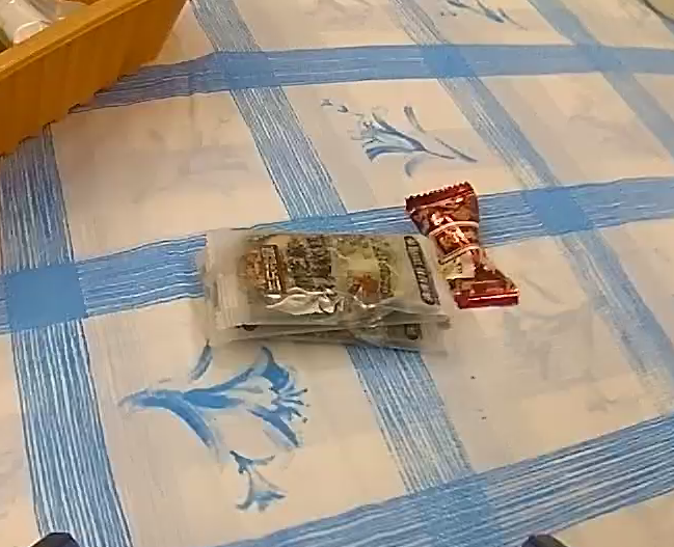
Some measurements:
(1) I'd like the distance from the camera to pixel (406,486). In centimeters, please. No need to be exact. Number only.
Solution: 24
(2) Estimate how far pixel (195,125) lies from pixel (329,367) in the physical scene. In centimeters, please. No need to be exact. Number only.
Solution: 14
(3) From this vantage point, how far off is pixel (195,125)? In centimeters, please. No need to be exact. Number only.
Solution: 34
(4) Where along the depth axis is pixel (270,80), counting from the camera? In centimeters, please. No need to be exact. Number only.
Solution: 37
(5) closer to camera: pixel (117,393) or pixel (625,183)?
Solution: pixel (117,393)
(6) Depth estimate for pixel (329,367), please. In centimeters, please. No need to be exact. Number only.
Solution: 26
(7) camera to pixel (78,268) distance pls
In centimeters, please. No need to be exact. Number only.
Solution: 27
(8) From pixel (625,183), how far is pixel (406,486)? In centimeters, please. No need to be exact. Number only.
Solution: 21
